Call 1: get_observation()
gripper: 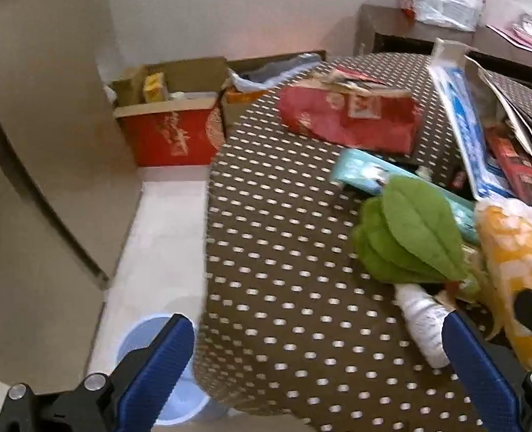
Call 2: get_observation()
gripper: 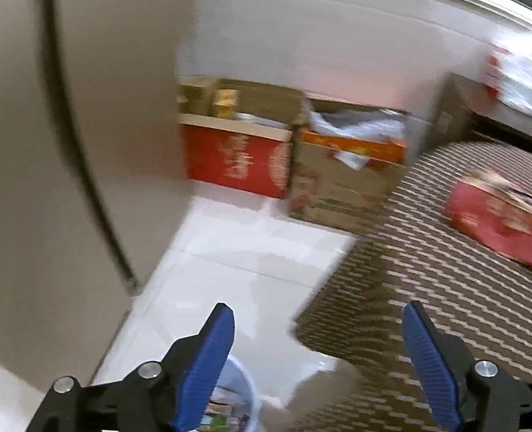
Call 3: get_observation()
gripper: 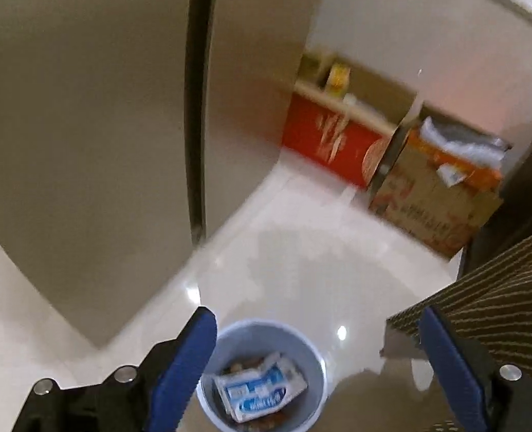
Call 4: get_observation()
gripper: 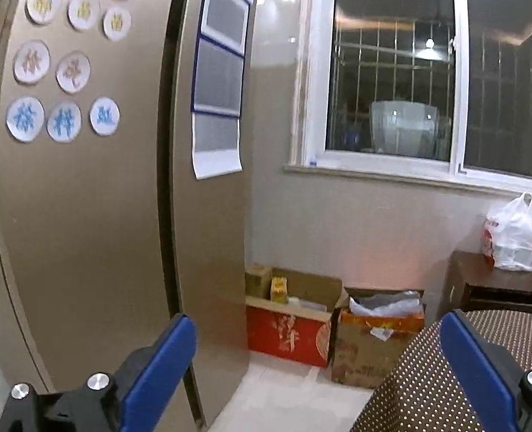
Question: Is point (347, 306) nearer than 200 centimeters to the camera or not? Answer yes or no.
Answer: yes

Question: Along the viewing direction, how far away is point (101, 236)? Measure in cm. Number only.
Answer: 60.3

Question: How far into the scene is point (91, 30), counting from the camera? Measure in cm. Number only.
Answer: 47.4

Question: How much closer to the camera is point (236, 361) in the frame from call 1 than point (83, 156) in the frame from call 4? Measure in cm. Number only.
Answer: 35.7

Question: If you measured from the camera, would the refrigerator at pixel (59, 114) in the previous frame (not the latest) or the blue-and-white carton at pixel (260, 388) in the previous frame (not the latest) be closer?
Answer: refrigerator

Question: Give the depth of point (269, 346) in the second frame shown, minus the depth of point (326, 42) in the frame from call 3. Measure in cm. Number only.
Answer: -29.9

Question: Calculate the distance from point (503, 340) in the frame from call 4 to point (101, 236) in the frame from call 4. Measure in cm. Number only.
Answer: 86.7

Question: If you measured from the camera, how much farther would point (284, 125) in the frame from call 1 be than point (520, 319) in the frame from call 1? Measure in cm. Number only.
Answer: 19.0

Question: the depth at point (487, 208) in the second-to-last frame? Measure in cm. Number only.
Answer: 87.7

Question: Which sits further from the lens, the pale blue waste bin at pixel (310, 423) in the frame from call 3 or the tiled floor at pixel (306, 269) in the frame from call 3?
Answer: tiled floor

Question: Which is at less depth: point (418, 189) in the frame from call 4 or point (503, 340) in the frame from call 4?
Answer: point (503, 340) in the frame from call 4

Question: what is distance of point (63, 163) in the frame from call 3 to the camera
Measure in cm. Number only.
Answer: 39.4

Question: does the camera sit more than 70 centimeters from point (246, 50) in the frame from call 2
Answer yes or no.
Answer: yes

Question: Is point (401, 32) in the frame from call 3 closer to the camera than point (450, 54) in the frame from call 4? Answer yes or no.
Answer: yes

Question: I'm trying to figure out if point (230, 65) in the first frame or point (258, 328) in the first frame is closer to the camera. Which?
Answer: point (258, 328) in the first frame

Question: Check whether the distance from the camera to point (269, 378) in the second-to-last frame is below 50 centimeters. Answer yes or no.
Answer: no

